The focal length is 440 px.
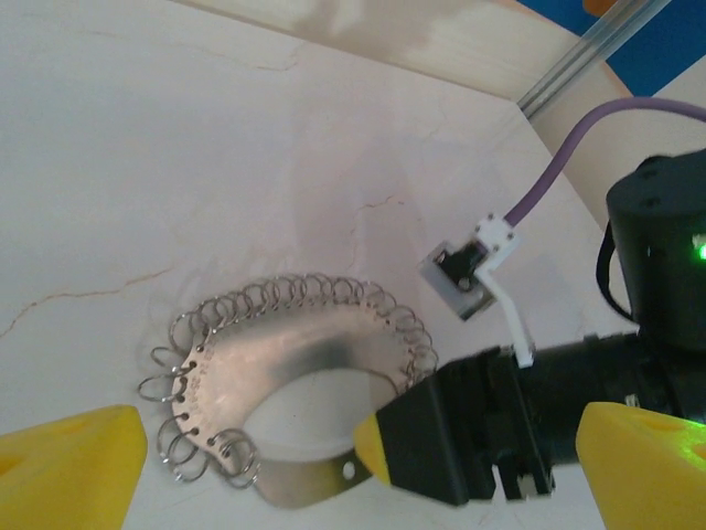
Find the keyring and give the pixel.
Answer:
[302,359]

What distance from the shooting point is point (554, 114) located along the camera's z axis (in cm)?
76.4

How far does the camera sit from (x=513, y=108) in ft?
2.376

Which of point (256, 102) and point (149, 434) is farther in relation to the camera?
point (256, 102)

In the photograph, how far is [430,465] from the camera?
20.0 cm

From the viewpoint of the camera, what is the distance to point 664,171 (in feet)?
0.568

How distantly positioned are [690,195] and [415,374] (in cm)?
20.7

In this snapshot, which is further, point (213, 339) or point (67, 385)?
point (213, 339)

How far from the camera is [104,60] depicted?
31.6 cm

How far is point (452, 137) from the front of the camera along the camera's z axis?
547mm

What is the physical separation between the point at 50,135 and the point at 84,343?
0.139m

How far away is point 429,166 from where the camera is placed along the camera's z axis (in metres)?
0.481

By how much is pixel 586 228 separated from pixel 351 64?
1.319 feet

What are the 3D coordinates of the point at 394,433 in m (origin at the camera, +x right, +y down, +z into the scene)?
(0.020, 0.082, 0.210)

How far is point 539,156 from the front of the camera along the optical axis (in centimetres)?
67.4

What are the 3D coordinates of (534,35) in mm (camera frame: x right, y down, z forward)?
(271, -341, 643)

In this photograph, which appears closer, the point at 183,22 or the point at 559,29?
the point at 183,22

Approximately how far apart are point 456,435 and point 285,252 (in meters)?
0.172
